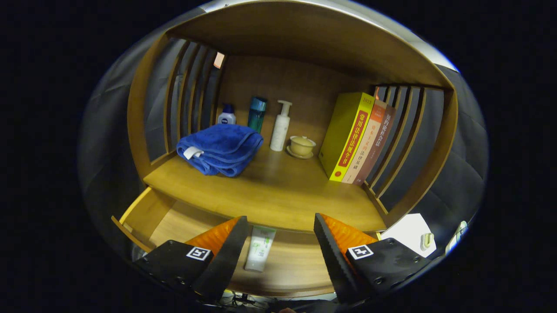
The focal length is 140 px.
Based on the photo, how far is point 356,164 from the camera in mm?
350

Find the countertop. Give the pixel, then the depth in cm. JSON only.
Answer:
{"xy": [278, 195], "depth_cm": 27.5}

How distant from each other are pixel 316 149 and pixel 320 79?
0.299m

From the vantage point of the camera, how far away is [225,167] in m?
0.273

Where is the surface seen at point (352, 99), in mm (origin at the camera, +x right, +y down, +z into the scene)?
(185, -192, 315)

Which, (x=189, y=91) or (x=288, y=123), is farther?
(x=288, y=123)

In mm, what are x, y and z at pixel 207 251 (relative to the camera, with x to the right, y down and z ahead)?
(-47, 64, 62)

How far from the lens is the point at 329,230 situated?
0.106 metres

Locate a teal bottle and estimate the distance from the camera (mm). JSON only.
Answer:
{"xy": [256, 113], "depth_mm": 435}

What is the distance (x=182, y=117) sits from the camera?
0.290 metres

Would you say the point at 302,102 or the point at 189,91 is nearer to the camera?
the point at 189,91

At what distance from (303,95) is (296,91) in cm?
3.1

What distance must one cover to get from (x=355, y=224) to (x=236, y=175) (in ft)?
0.915

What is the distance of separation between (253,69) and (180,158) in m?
0.414

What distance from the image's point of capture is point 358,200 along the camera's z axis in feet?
1.008

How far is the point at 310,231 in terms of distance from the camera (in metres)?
0.204

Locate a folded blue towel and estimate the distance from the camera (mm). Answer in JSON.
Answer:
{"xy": [219, 149], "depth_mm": 288}

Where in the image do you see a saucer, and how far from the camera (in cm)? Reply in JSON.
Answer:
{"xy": [301, 157], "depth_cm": 45.5}

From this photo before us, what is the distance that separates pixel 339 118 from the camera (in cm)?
39.1

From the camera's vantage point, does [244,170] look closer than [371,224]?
No

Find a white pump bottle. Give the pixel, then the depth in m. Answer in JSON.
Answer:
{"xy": [280, 127], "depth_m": 0.458}

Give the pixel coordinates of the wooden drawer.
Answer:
(148, 217)

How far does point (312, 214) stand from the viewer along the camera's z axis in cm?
24.3
